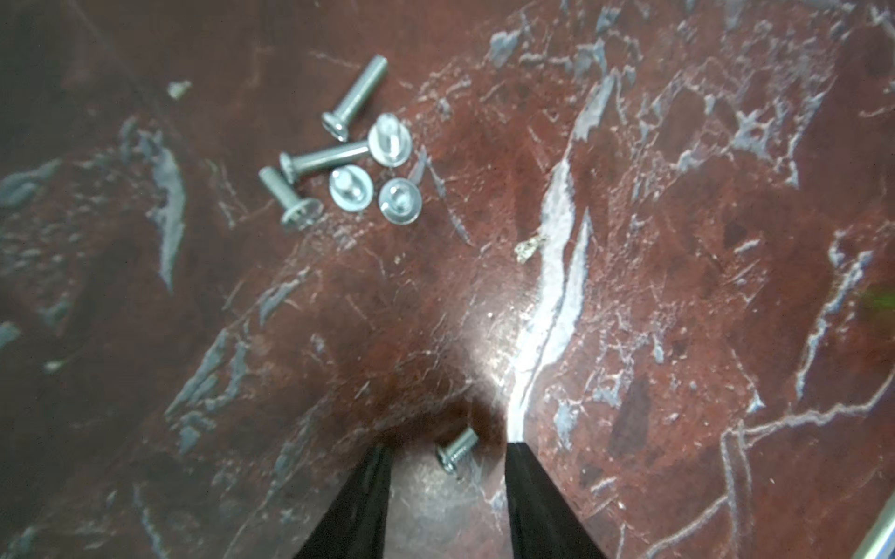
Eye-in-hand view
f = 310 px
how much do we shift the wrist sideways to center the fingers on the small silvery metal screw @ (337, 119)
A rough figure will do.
3 centimeters left
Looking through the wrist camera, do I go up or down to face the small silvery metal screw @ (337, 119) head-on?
up
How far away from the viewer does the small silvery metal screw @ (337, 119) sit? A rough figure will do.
8 centimeters
